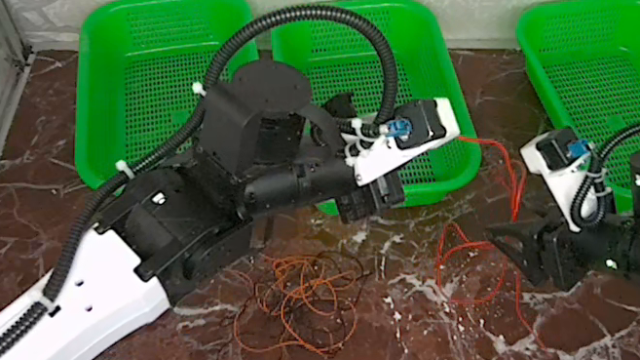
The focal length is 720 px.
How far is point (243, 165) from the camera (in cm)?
49.3
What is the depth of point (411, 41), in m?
1.188
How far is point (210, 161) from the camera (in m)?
0.504
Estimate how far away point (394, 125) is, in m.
0.499
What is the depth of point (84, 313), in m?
0.445
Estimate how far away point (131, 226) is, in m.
0.480
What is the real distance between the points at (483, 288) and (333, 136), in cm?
48.4
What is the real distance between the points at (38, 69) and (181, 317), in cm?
53.8
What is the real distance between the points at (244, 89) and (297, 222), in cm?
56.1
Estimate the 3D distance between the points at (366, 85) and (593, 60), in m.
0.392
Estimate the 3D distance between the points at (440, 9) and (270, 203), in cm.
77.6
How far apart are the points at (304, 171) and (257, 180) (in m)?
0.044
